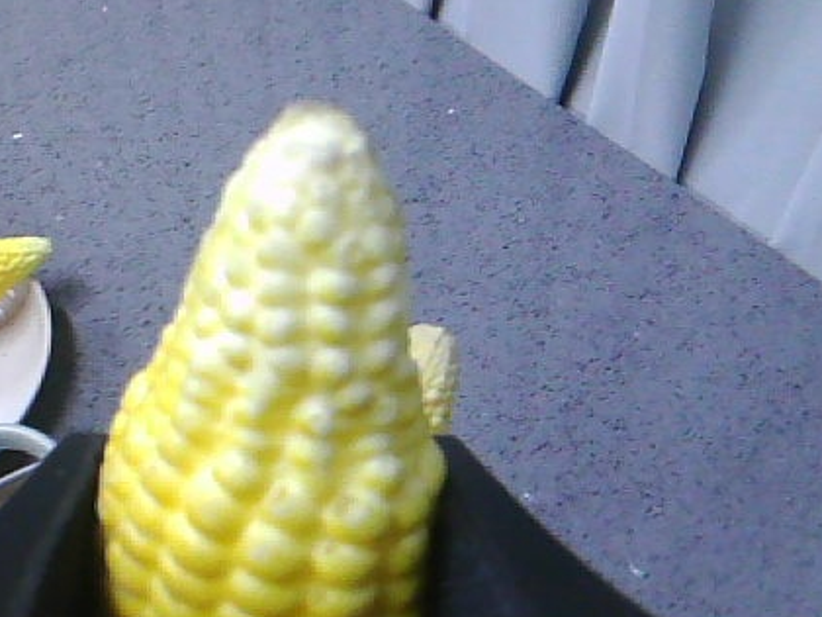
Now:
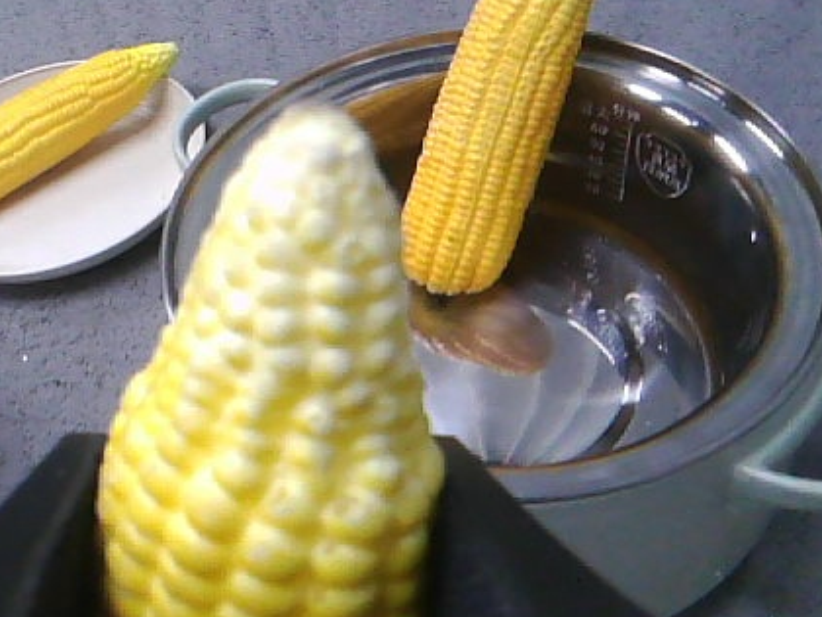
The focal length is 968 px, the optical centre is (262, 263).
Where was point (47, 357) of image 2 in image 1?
out of view
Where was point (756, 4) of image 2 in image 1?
[783, 345]
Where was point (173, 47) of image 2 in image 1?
[45, 246]
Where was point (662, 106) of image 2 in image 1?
out of view
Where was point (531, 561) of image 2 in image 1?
on the gripper
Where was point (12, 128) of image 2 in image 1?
out of view
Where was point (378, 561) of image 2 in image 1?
moved
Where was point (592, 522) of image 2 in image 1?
out of view
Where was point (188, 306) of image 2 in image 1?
moved
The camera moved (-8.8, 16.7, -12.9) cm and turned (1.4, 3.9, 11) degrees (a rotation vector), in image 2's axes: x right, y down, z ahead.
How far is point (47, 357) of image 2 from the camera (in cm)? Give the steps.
Match in image 1: out of view, so can't triangulate
Depth by eye ≈ 51.1 cm
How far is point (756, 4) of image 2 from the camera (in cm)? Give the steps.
Match in image 1: (783, 345)
Lens distortion: small
With the camera's turn undone = (783, 345) rotated by (-1.4, -3.9, -11) degrees = (710, 274)
Parallax in y = 274 - 4 = 270 px
Pixels from centre = 274 - 263 = 11 px
Depth = (focal length × move down - pixels from centre × move ahead) / parallax = (968 × 16.7 - 11 × (-12.9)) / 270 = (16165.6 - (-141.9)) / 270 = 16307.5 / 270 = 60.4 cm
